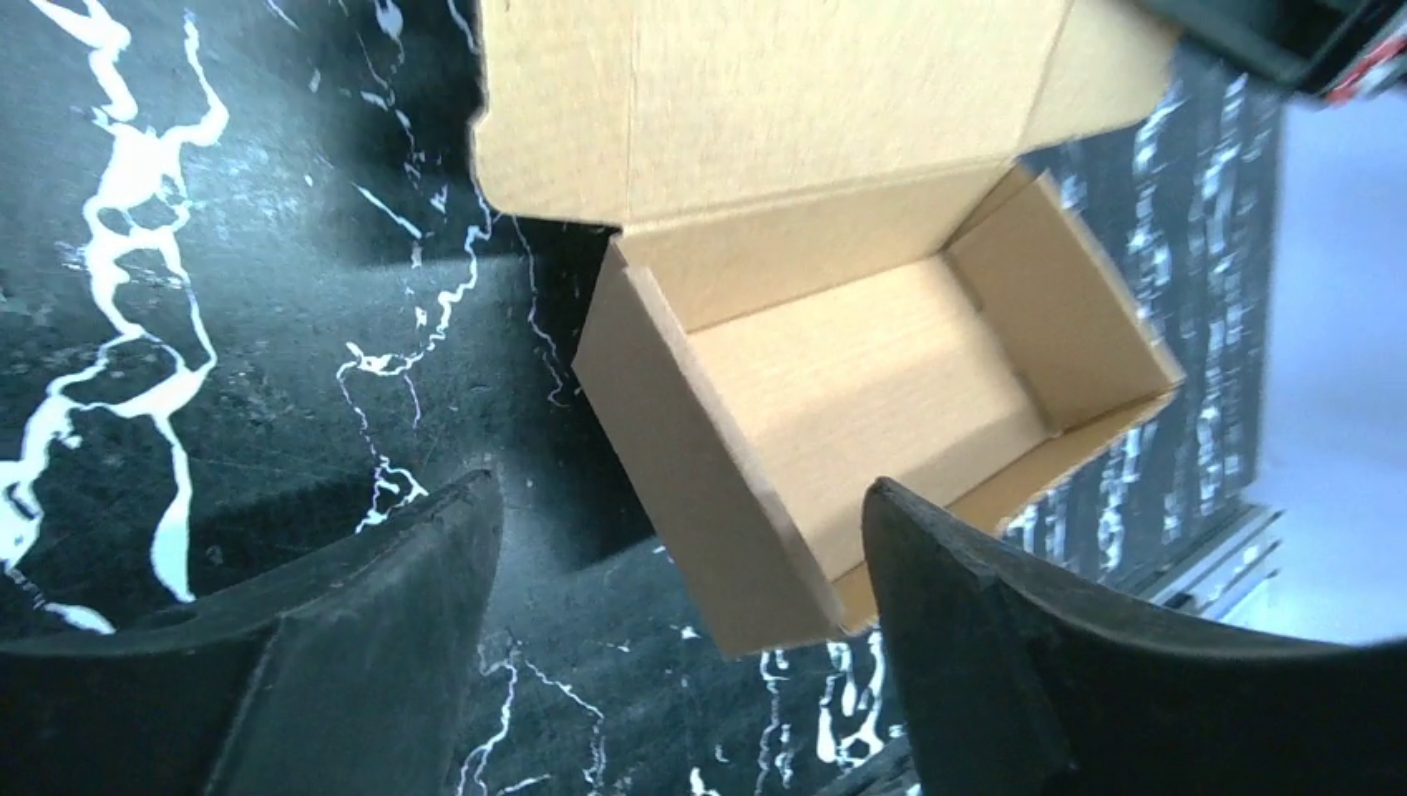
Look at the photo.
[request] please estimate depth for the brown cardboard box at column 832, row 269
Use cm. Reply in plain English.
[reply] Close to 24 centimeters.
